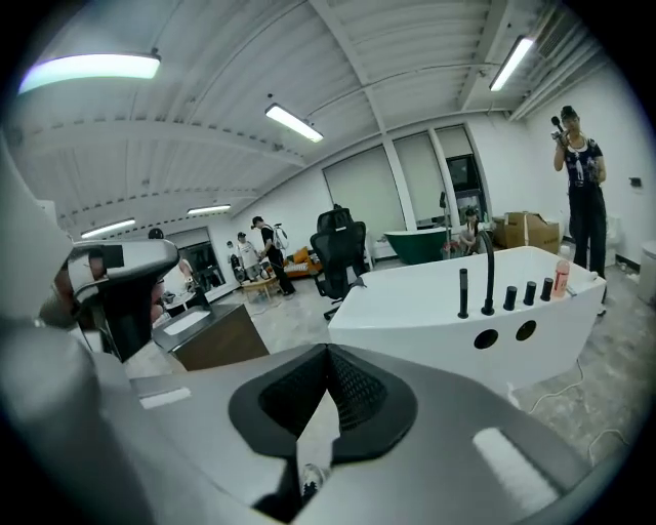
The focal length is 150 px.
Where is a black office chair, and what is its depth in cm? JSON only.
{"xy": [338, 250], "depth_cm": 132.3}
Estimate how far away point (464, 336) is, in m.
0.439
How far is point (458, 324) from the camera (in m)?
0.444
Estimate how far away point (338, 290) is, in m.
1.407
